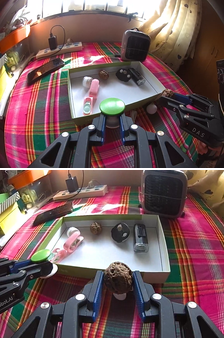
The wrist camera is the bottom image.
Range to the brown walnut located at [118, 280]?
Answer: 10.2 centimeters
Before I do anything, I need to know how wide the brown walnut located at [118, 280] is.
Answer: 2.9 centimeters
